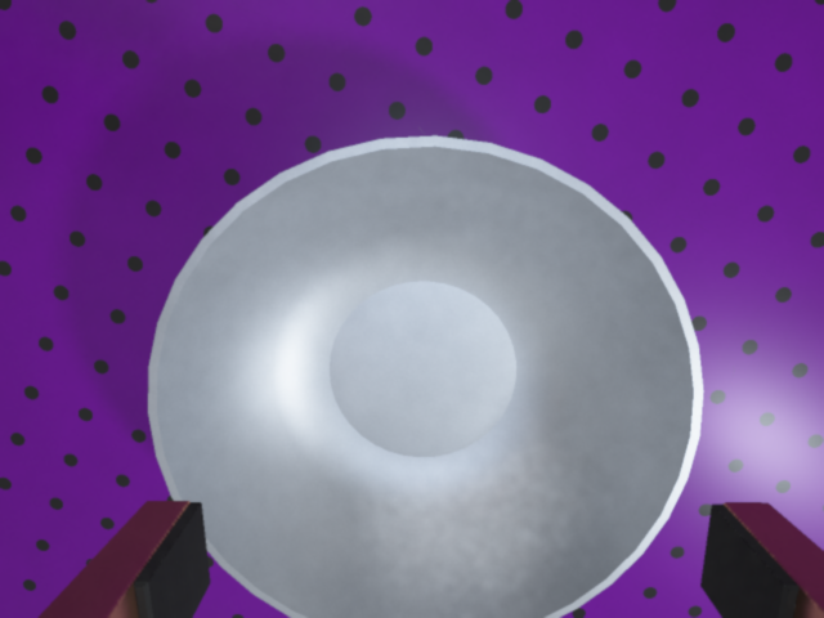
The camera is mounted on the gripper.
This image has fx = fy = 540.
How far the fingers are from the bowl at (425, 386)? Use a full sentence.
The distance from the fingertips to the bowl is 14.2cm.
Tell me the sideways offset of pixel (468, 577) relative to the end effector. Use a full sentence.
Laterally, pixel (468, 577) lies away from the gripper tips by 1.4cm right.
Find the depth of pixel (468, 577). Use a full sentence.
In this image, the depth of pixel (468, 577) is roughly 22.5cm.
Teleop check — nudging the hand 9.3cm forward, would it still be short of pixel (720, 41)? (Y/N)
Y.
